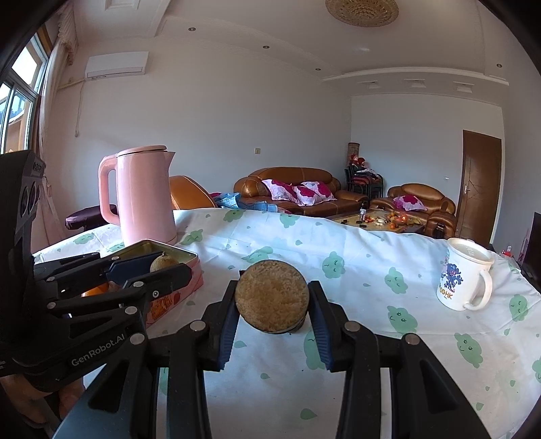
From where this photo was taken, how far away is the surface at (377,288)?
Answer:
30.1 centimeters.
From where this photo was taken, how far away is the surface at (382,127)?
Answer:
356.5 centimeters.
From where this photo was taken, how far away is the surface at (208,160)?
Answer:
252.9 centimeters.
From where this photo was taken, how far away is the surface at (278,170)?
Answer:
299.1 centimeters.
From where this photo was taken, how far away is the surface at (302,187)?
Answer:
288.3 centimeters.
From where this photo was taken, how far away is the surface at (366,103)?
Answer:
366.0 centimeters.
